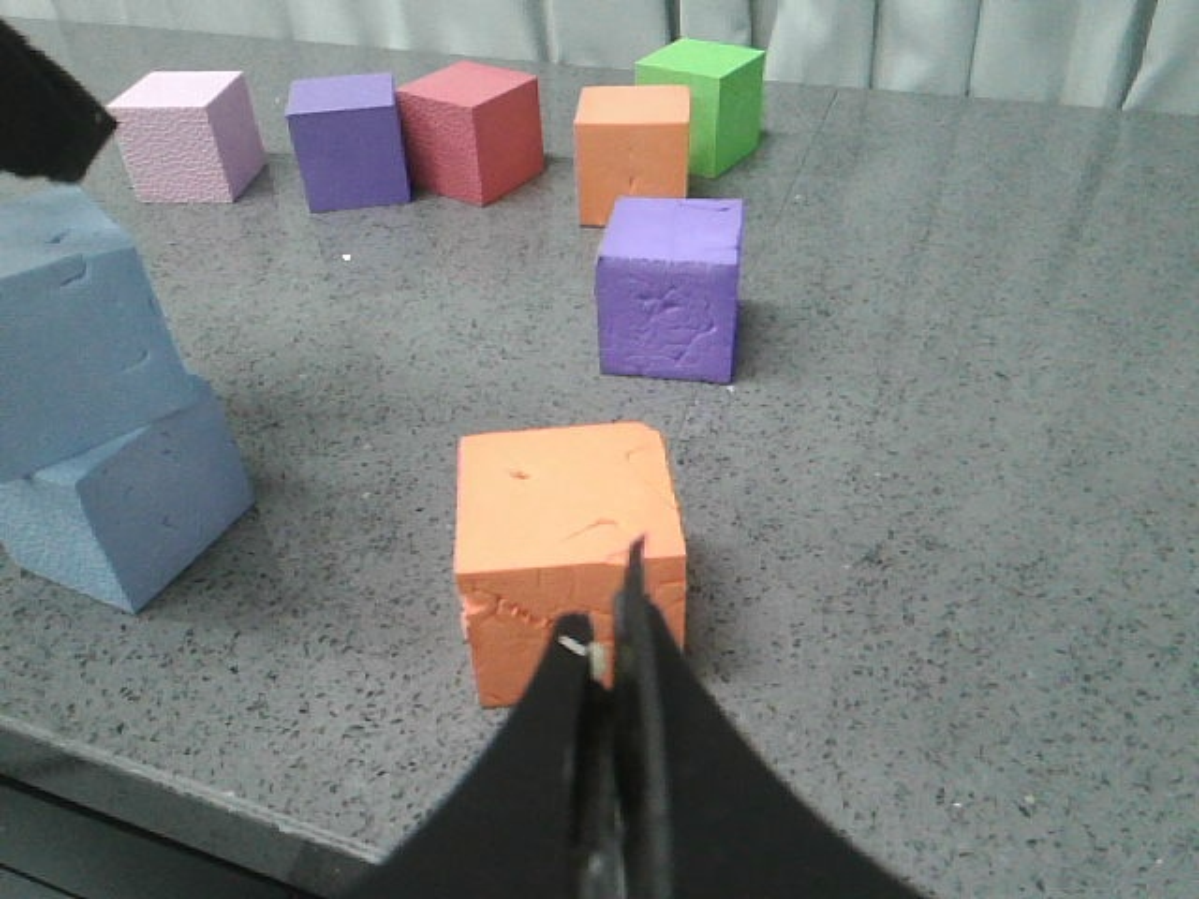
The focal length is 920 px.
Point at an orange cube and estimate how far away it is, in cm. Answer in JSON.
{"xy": [555, 501], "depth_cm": 26.6}
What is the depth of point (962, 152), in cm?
59.9
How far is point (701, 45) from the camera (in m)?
0.588
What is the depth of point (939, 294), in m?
0.462
